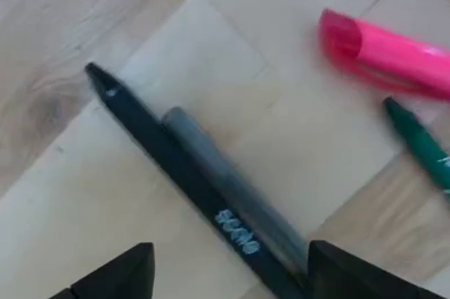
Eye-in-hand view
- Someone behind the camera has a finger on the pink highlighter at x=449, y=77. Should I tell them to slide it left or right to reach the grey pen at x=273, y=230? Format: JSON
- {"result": "left"}
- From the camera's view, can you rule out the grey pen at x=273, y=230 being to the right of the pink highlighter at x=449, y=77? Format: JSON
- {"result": "yes"}
